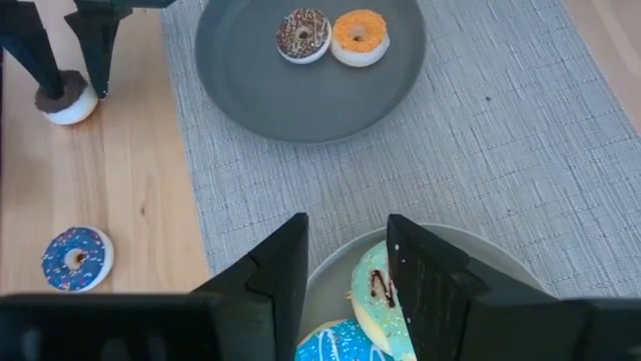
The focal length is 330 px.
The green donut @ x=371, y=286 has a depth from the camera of 7.7 in.
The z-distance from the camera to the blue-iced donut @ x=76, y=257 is 9.6 in.
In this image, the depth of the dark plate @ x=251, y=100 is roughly 11.0 in.
